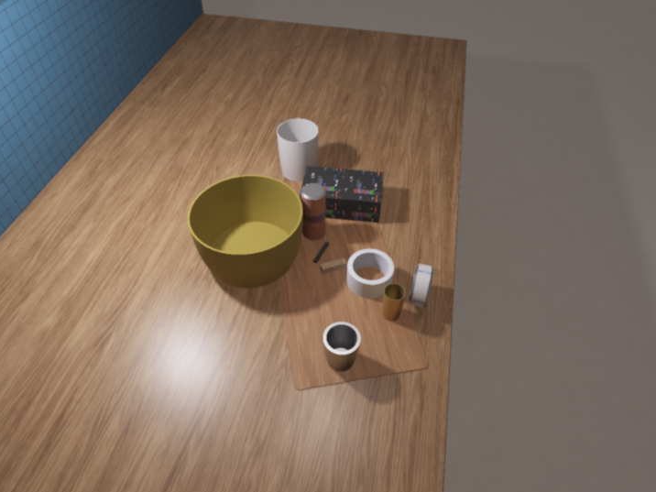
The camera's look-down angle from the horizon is 48 deg.
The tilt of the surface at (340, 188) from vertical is 90 deg.
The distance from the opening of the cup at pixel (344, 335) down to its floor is 7.3 centimeters.
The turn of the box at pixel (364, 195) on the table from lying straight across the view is 7 deg.
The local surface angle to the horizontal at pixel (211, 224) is 78 deg.
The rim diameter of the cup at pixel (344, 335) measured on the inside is 5.6 centimeters.
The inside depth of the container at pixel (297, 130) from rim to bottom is 12.1 centimeters.
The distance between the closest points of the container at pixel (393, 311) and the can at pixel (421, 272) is 1.3 centimeters.
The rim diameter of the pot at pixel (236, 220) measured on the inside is 22.6 centimeters.
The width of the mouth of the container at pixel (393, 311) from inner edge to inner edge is 3.9 centimeters.
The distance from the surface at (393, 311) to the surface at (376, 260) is 14.3 centimeters.
